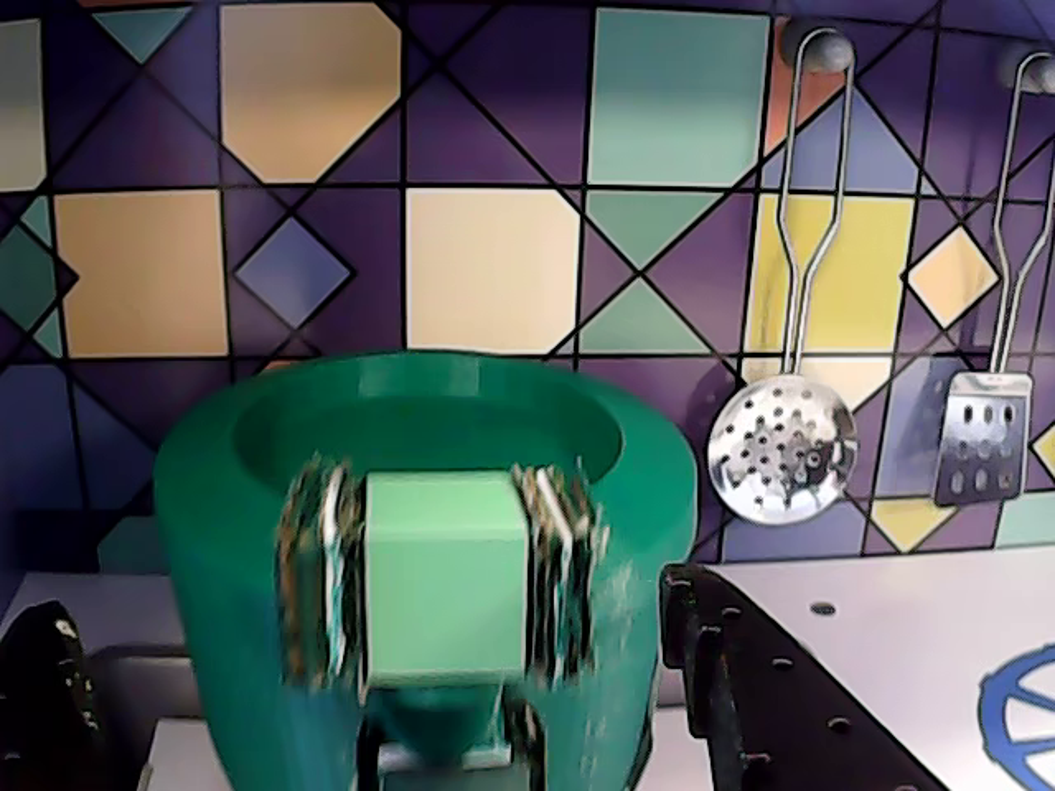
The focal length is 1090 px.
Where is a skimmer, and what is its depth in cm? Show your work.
Location: (782, 447)
Endpoints: (768, 525), (855, 57)
Apparent span = √((855 - 768)² + (525 - 57)²) = 476 px
Actual span ≈ 15.4 cm
Distance = focal length × actual span / apparent span = 1090 × 15.4 / 476 = 35.3 cm
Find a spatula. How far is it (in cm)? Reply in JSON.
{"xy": [984, 435], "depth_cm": 37.3}
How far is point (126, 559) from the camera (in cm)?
35.7
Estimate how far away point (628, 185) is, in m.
0.330
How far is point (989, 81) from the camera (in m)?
0.336
